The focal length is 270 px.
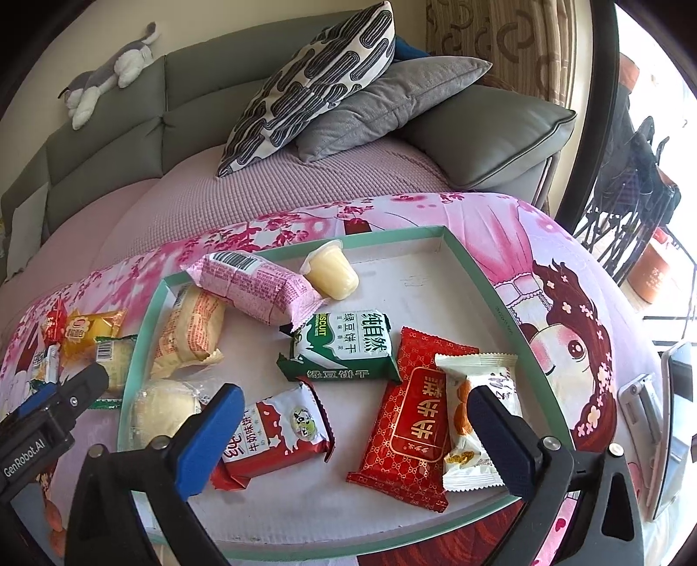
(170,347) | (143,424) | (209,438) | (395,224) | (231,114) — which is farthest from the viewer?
(231,114)

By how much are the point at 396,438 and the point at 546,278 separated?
224 mm

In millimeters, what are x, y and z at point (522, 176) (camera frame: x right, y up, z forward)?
(302, 234, 368)

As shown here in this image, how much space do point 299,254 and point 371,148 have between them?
0.328 meters

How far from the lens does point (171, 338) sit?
0.154 meters

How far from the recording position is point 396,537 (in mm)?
106

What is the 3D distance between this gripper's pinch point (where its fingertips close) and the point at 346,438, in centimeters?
5.0

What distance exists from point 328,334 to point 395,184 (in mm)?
308

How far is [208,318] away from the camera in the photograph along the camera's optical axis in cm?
17.9

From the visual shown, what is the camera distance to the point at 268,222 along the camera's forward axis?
11.97 inches

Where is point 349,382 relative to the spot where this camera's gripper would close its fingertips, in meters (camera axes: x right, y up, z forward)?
(-0.004, -0.014, 0.046)

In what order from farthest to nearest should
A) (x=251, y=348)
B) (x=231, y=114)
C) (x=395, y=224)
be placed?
(x=231, y=114) → (x=395, y=224) → (x=251, y=348)

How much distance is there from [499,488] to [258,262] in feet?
0.732

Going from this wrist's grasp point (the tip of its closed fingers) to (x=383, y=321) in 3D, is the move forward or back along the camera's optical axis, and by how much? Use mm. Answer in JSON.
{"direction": "forward", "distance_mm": 49}

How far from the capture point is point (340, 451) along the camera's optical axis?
0.147 metres

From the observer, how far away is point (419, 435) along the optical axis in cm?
13.9

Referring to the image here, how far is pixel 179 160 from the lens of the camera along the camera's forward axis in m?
0.662

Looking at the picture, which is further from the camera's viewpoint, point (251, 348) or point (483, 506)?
point (251, 348)

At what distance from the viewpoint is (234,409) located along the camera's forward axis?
9.7 centimetres

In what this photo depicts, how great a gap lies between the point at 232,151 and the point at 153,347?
38.7 centimetres

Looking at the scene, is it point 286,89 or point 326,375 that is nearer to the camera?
point 326,375

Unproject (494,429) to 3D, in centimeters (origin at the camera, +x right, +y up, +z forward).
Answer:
(5.0, -4.3, 7.9)

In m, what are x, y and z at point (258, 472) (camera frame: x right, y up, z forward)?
(-0.052, -0.091, 0.121)

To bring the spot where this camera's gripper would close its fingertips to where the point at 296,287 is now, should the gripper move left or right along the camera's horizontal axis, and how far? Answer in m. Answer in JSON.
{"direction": "left", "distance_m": 0.039}

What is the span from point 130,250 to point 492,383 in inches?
20.13

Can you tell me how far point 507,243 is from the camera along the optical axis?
0.871 ft

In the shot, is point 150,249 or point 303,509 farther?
point 150,249
